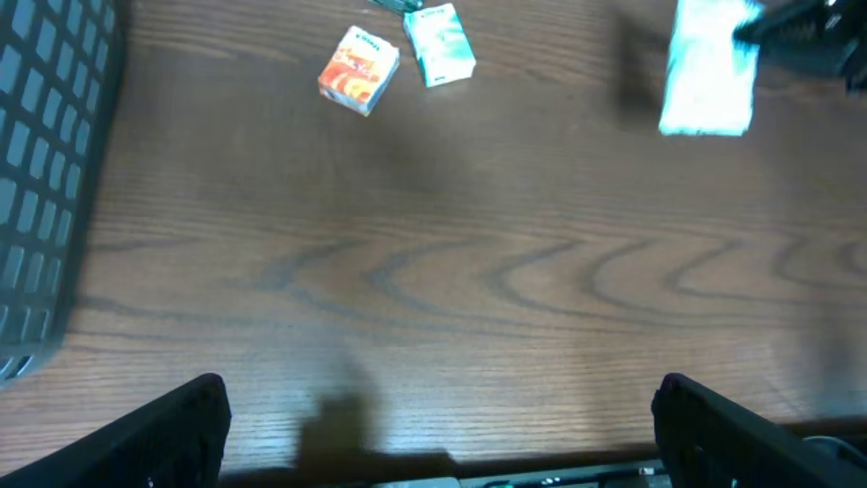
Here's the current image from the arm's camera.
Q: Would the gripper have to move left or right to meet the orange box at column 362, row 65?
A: Left.
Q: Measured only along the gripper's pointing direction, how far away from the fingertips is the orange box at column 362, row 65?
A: 15.0 in.
